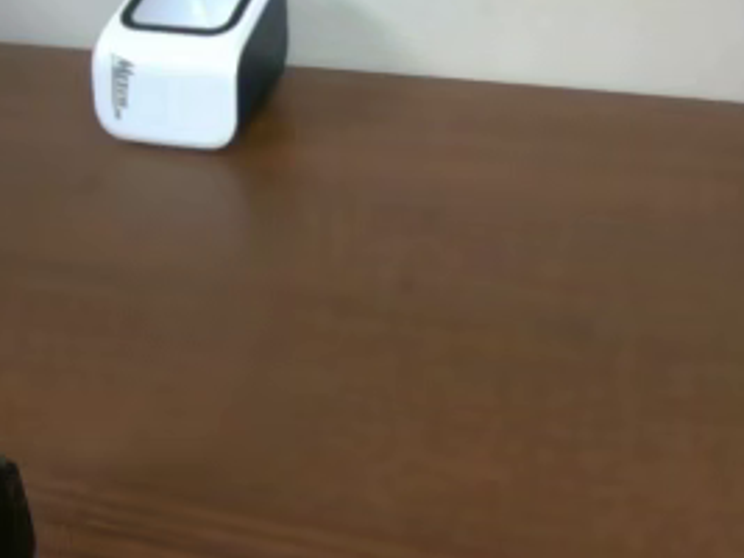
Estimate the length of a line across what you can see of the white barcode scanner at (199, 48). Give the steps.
Real span: about 11.6 cm
Edges: (96, 48), (285, 48)
Span in pixels = 285 - 96 = 189 px
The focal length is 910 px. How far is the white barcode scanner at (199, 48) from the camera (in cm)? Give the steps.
Distance from the camera = focal length * real span / span in pixels = 910 * 11.6 / 189 = 55.9 cm
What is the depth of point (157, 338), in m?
0.385
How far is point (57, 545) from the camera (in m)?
0.294
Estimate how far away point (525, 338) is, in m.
0.390
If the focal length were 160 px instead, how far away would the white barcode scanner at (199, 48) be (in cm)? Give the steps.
Distance from the camera = focal length * real span / span in pixels = 160 * 11.6 / 189 = 9.8 cm
